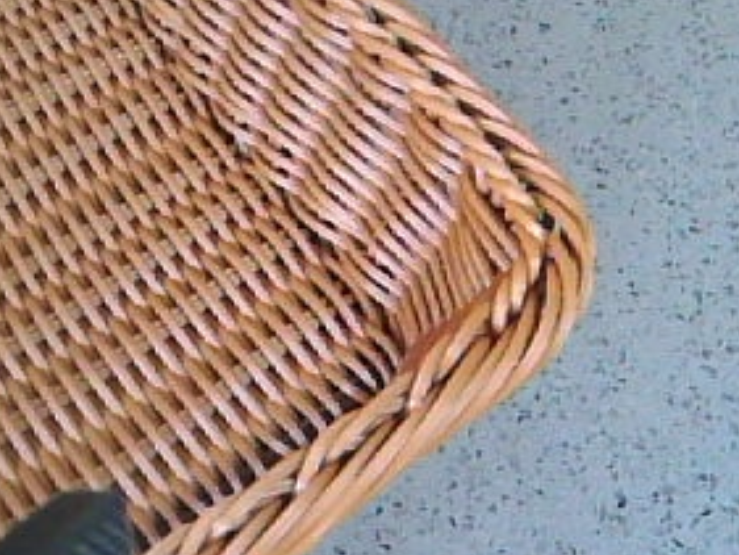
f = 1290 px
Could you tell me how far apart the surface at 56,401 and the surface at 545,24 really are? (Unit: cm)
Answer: Straight line: 17.0 centimetres.
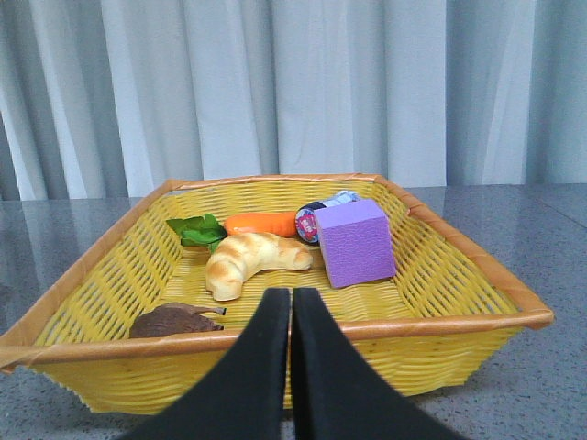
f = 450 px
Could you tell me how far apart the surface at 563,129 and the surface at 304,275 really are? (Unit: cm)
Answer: Straight line: 52.8 centimetres.
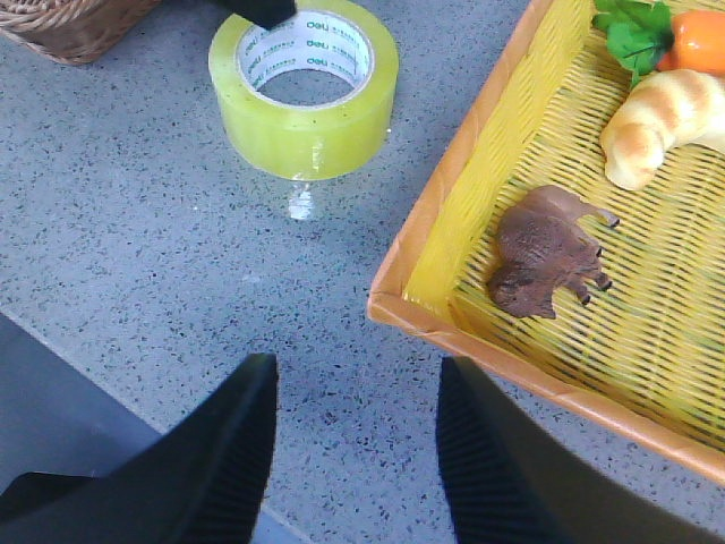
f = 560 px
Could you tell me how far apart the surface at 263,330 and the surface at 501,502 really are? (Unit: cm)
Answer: Straight line: 23.2 centimetres.
